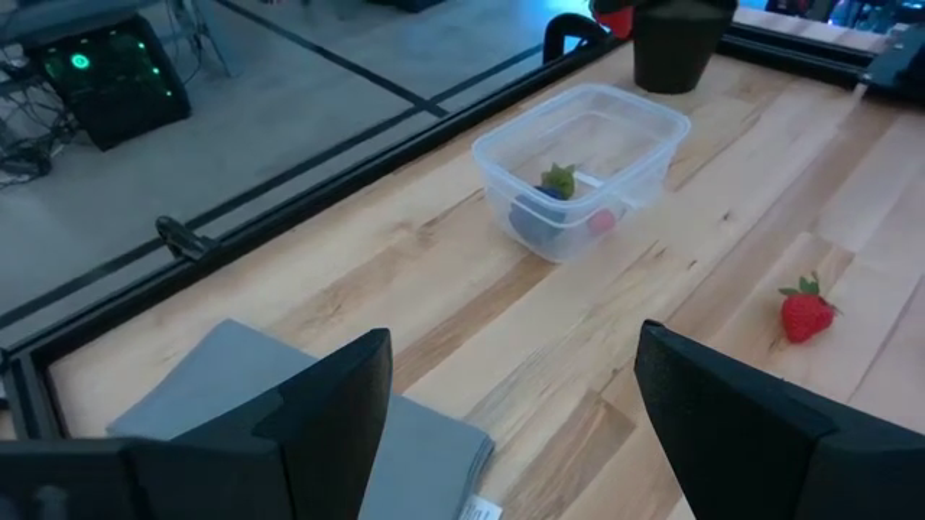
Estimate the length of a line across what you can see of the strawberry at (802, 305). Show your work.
Physical size: about 3.4 cm
Opposite edges: (794, 290), (817, 333)
Size in pixels = sqrt((817 - 794)^2 + (333 - 290)^2) = 49 px
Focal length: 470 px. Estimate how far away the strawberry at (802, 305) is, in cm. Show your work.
Depth = focal length * physical size / size in pixels = 470 * 3.4 / 49 = 32.6 cm
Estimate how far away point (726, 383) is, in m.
0.07
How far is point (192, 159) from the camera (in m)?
2.19
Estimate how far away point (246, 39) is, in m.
3.15
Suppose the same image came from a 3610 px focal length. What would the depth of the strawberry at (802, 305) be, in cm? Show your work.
Depth = focal length * physical size / size in pixels = 3610 * 3.4 / 49 = 250.5 cm
